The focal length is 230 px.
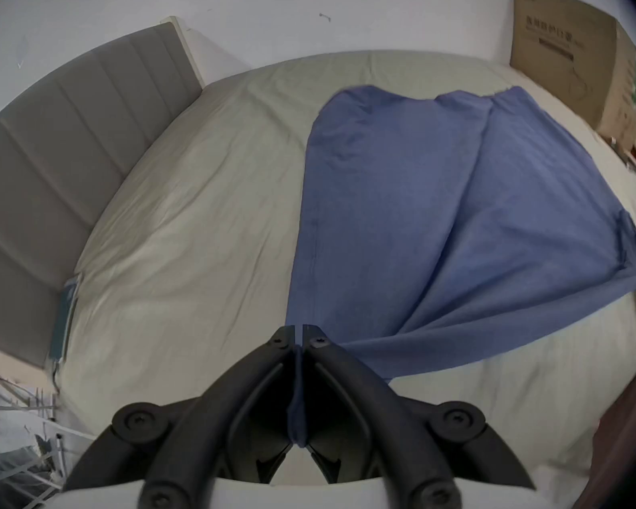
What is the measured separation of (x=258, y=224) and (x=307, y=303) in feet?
0.35

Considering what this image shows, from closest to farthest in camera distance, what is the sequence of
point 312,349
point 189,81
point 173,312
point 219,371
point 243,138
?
1. point 312,349
2. point 219,371
3. point 173,312
4. point 243,138
5. point 189,81

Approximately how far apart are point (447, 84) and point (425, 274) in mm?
528

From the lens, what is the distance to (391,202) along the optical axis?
0.22m

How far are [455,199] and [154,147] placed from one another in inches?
25.83

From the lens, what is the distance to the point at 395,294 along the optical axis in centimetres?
17.5

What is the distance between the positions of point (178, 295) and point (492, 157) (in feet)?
1.35

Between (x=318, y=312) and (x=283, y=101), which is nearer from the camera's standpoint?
(x=318, y=312)

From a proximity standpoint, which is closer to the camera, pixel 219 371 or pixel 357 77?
pixel 219 371

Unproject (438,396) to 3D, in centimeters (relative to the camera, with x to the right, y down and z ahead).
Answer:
(9.2, 10.7, 13.7)

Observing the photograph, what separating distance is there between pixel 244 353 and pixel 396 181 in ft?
0.74

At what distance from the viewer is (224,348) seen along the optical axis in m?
0.18

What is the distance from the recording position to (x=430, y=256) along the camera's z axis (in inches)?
7.18

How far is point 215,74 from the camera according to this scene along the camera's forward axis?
28.19 inches

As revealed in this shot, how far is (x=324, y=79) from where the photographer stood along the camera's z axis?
47.1cm

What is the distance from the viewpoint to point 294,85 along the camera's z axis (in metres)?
0.47

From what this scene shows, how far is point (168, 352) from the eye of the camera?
0.582 ft

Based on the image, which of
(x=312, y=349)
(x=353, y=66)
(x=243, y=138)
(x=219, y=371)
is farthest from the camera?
(x=353, y=66)

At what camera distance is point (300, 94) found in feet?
1.41

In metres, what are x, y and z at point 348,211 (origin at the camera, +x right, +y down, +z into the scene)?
(0.031, -0.044, 0.230)

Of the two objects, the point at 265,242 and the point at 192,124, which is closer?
the point at 265,242

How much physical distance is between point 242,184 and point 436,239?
0.795ft

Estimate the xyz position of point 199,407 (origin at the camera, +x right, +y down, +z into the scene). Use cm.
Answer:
(-3.2, 4.4, 5.0)
